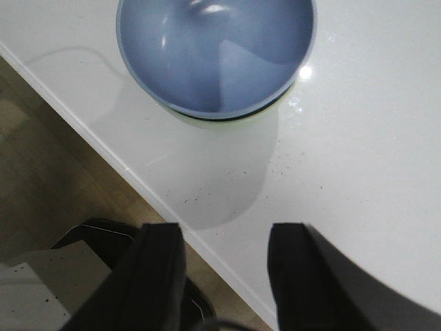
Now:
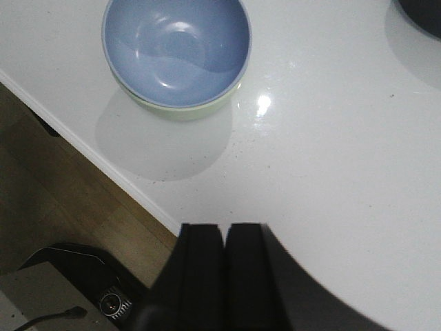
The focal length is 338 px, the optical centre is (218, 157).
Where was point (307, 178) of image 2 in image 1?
[368, 202]
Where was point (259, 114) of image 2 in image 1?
[311, 120]
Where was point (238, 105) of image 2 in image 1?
[285, 108]
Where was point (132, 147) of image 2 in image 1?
[162, 157]
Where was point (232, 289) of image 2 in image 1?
on the gripper
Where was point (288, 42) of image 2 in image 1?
[350, 28]
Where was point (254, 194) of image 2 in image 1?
[302, 219]
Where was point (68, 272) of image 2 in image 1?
[102, 250]
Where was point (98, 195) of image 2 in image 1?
hidden
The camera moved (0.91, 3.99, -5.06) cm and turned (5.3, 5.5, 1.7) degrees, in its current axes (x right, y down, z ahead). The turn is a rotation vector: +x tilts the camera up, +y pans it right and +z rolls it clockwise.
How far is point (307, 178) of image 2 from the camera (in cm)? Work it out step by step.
In image 1: (368, 202)
Lens distortion: small
With the camera's turn undone = (368, 202) rotated by (-5.3, -5.5, -1.7) degrees = (334, 228)
Shift in y = 228 - 178 = 50 px
Pixels from centre = 228 - 157 = 71 px
Depth = (focal length × move down - pixels from centre × move ahead) / shift = (338 × 3.99 - 71 × (-5.06)) / 50 = (1348.62 - (-359.26)) / 50 = 1707.88 / 50 = 34.2 cm
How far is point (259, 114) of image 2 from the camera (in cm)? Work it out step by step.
In image 1: (311, 120)
Lens distortion: small
With the camera's turn undone = (311, 120) rotated by (-5.3, -5.5, -1.7) degrees = (276, 150)
Shift in y = 150 - 114 = 36 px
Pixels from centre = 150 - 157 = -7 px
Depth = (focal length × move down - pixels from centre × move ahead) / shift = (338 × 3.99 - (-7) × (-5.06)) / 36 = (1348.62 - 35.42) / 36 = 1313.2 / 36 = 36.5 cm
